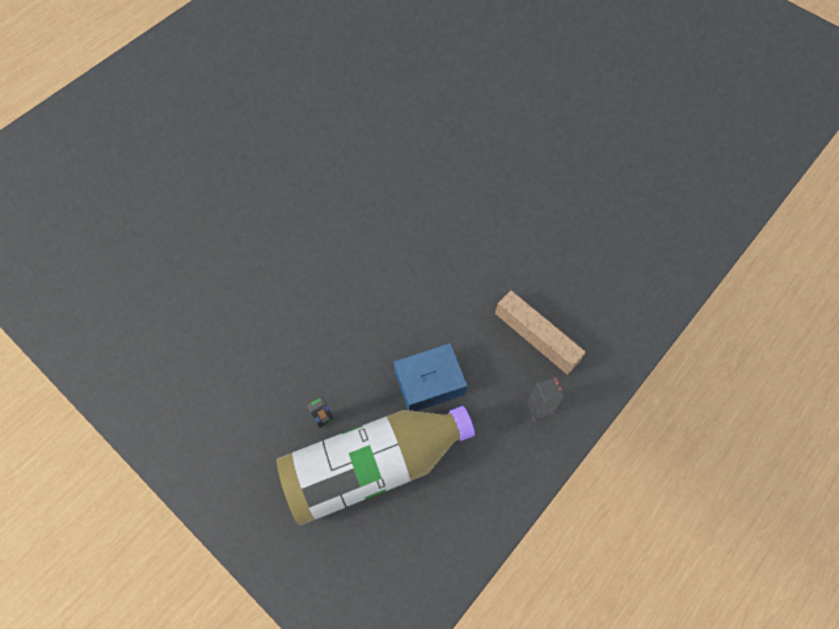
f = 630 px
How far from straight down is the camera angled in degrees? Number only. 25
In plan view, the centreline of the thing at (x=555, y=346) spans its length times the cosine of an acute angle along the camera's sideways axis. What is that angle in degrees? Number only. 44
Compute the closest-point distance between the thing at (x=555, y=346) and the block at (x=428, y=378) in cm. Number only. 6.9
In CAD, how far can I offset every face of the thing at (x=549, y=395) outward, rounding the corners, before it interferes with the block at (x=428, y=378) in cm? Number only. 6.3
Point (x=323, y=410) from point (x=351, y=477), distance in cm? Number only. 7.4
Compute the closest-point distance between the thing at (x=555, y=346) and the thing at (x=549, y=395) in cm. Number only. 3.5
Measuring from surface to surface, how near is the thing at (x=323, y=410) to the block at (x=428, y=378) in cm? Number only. 7.3
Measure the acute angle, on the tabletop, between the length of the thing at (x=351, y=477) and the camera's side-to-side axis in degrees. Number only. 22
